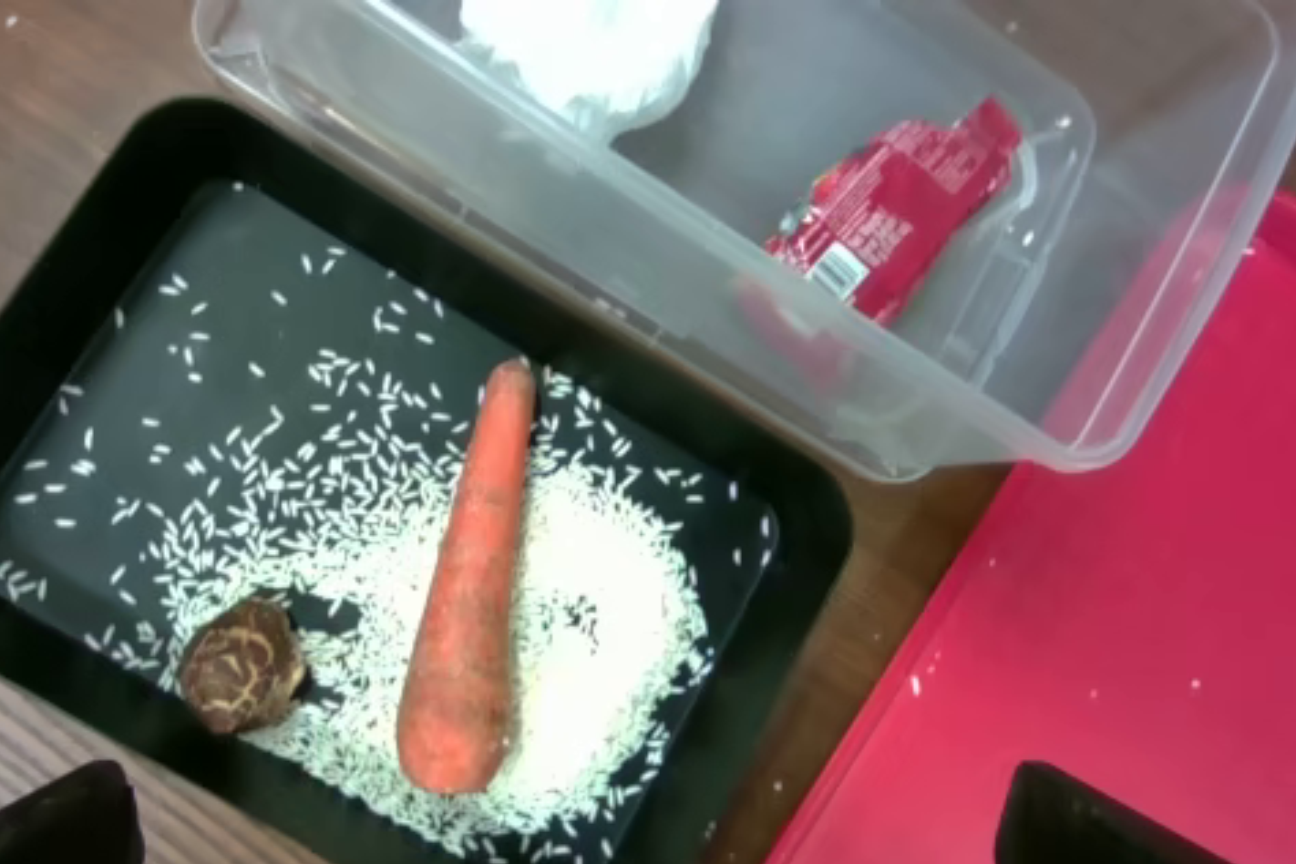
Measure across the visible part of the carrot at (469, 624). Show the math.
Real size ≈ 14.6 cm
Edges: (442, 790), (514, 361)
Size in pixels = √((514 − 442)² + (790 − 361)²) = 435 px
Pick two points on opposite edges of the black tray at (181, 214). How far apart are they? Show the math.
Real size ≈ 19.0 cm
Edges: (214, 790), (517, 280)
Size in pixels = √((517 − 214)² + (790 − 280)²) = 593 px
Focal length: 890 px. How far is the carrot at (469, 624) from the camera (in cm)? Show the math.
Depth = focal length × real size / size in pixels = 890 × 14.6 / 435 = 29.9 cm
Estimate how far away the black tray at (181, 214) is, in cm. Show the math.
Depth = focal length × real size / size in pixels = 890 × 19.0 / 593 = 28.5 cm
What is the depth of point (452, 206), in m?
0.33
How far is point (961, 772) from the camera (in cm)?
33.8
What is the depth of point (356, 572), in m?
0.31
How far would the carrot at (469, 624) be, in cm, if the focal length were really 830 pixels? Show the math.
Depth = focal length × real size / size in pixels = 830 × 14.6 / 435 = 27.9 cm
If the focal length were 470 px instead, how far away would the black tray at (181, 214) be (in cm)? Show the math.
Depth = focal length × real size / size in pixels = 470 × 19.0 / 593 = 15.1 cm
